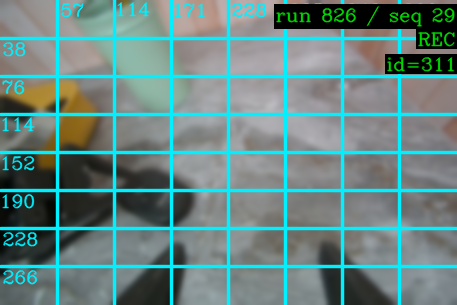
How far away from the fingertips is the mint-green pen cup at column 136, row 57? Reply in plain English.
The Euclidean distance from the gripper fingertips to the mint-green pen cup at column 136, row 57 is 31.9 centimetres.
